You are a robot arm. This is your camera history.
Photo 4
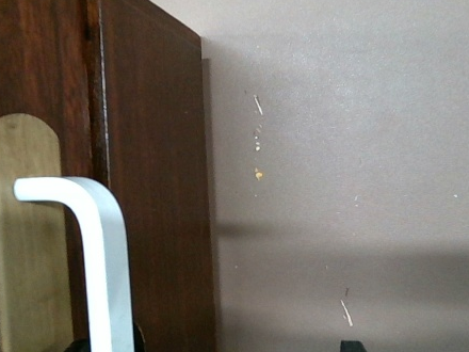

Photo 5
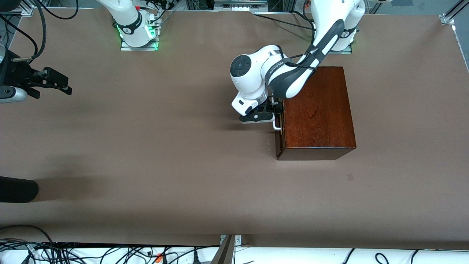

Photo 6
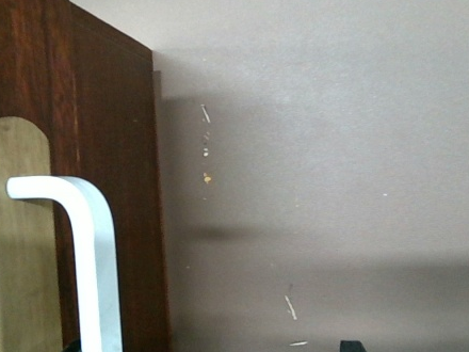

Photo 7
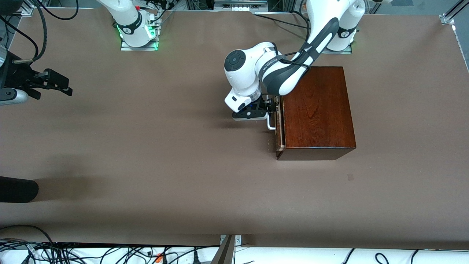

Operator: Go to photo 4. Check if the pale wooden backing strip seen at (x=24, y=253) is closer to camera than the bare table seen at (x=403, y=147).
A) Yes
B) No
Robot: A
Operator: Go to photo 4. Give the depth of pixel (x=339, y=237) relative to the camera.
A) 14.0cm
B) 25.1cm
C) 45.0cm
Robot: B
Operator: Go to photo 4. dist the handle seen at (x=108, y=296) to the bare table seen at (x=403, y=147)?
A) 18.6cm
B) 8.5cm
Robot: A
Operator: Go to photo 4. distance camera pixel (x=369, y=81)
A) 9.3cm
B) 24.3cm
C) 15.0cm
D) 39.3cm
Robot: B
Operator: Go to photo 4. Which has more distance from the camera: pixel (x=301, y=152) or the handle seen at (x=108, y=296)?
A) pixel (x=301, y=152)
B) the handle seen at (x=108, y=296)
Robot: A
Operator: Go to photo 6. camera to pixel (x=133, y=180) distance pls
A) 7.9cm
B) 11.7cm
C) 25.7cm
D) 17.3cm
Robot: C
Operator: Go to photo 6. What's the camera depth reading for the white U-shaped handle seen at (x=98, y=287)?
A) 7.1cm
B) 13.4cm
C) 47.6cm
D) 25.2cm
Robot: B
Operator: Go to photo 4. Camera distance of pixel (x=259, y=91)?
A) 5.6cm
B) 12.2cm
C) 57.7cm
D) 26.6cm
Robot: D
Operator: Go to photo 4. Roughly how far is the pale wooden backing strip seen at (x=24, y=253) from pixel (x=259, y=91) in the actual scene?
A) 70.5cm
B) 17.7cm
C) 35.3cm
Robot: B
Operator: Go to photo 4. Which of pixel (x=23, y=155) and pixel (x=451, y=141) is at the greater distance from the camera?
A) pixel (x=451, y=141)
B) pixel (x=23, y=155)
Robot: A
